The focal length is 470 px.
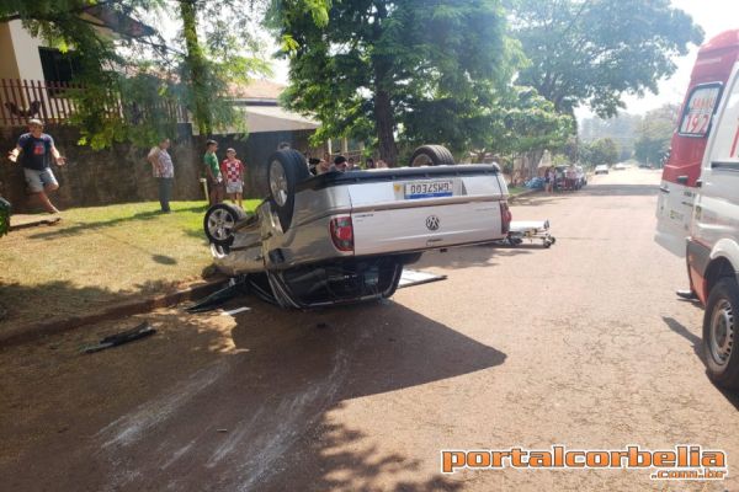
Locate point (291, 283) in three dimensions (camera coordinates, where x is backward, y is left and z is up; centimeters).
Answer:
(-490, 81, -39)

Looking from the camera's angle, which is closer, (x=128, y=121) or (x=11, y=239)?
(x=128, y=121)

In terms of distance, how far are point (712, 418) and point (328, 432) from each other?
8.22 ft

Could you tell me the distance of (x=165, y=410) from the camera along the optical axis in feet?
11.4

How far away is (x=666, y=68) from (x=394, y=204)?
3957cm

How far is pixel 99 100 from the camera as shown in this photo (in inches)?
236

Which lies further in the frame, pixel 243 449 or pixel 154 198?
pixel 154 198

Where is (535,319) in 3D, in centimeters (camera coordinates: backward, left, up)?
(-510, -178, -79)

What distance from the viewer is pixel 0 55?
46.0 ft

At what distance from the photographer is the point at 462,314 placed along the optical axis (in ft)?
17.5

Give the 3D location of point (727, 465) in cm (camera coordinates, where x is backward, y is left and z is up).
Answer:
(-266, -200, -123)

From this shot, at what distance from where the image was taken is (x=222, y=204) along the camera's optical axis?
732 centimetres

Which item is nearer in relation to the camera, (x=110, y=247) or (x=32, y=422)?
(x=32, y=422)

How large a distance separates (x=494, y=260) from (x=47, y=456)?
6.84 m

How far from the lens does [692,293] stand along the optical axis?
219 inches

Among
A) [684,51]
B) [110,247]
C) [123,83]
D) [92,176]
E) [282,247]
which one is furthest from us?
[684,51]

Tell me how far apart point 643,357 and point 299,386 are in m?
2.91

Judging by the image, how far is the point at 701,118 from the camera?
5.11 metres

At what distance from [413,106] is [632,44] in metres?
28.6

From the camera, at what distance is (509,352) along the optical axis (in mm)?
4238

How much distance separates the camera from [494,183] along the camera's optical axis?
4.45 m

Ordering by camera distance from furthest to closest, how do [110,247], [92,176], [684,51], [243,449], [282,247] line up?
[684,51] > [92,176] > [110,247] > [282,247] > [243,449]

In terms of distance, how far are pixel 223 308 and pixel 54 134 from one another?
27.0ft
